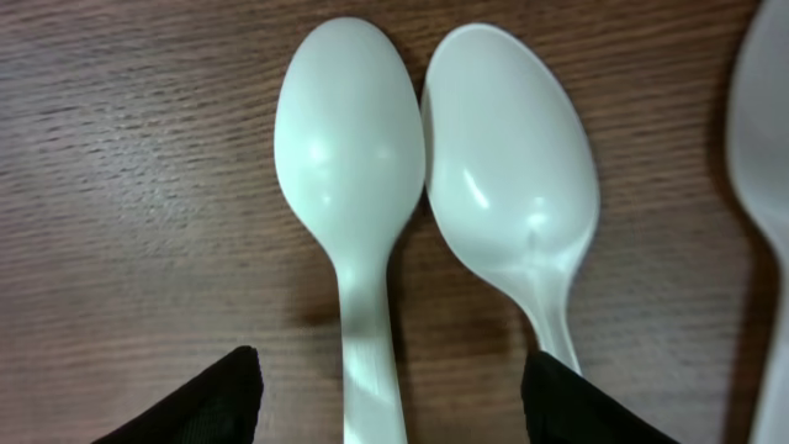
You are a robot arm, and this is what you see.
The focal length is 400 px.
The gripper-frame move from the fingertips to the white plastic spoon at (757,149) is 3.3 inches right, 1.9 inches up and 0.7 inches forward.
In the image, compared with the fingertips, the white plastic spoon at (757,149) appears higher.
